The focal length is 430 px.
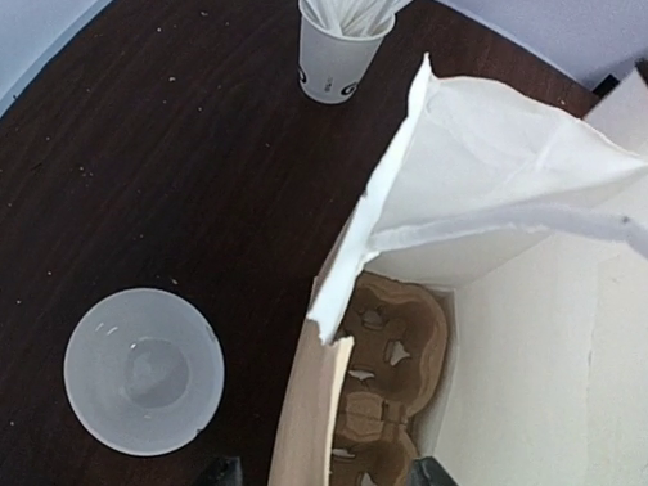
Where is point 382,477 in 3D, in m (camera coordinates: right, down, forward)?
(0.048, 0.192, 0.317)

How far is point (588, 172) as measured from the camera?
0.156 meters

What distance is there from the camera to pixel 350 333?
36.4 centimetres

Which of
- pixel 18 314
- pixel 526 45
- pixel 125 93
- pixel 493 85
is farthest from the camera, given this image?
pixel 526 45

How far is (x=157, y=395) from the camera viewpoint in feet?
1.019

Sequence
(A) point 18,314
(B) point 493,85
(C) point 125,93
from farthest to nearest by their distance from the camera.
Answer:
(C) point 125,93, (A) point 18,314, (B) point 493,85

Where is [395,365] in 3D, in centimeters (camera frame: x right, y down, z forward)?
(6.0, 10.2, 34.8)

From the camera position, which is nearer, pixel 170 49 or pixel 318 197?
pixel 318 197

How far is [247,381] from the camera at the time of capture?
13.31 inches

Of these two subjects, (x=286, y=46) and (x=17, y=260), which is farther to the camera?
(x=286, y=46)

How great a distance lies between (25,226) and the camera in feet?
1.137

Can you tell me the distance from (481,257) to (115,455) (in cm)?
32.1

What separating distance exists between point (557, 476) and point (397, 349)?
0.669 feet

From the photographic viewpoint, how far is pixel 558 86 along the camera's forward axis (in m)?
0.535

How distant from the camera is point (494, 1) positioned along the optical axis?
1.844ft

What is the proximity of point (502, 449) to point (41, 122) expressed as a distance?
0.504m

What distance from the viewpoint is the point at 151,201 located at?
0.377 m

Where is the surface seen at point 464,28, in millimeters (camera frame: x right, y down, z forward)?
(198, -302, 538)

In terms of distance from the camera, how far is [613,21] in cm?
48.5

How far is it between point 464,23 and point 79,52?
0.511m

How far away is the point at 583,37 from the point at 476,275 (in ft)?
1.666

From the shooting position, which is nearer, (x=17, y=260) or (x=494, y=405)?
(x=494, y=405)

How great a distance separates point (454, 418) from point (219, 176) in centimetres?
29.2
